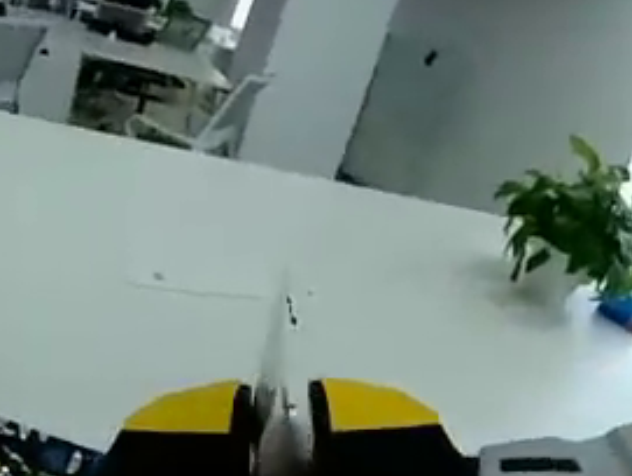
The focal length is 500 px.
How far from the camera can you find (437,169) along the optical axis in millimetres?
3494

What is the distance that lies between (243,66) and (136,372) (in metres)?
3.02

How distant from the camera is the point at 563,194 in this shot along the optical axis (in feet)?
3.20

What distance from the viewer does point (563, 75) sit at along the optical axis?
2.63 m

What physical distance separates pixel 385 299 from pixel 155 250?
14.94 inches

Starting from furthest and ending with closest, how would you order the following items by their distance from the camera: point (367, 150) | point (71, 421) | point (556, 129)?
point (367, 150) → point (556, 129) → point (71, 421)

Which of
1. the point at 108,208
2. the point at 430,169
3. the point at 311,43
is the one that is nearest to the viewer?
the point at 108,208

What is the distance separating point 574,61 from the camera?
2.55 m

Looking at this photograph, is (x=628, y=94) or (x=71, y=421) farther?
(x=628, y=94)

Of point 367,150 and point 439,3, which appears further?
point 367,150

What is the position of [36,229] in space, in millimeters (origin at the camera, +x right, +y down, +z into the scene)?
(-386, 1, 609)

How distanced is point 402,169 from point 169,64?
200.0 cm

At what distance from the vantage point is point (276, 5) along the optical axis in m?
2.86

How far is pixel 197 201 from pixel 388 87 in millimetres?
3472

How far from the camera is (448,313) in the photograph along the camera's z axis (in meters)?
0.84

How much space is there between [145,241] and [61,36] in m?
2.18

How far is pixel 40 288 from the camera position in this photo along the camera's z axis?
0.51 meters

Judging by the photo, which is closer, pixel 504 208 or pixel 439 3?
pixel 504 208

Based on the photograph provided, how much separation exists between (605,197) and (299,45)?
2.39 meters

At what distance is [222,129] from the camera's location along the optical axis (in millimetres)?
2082

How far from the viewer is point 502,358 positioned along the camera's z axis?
75.6 centimetres

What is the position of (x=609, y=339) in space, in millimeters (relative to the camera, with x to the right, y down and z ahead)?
(659, 253, 960)

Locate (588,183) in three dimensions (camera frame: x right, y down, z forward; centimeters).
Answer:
(60.8, -9.8, 97.5)
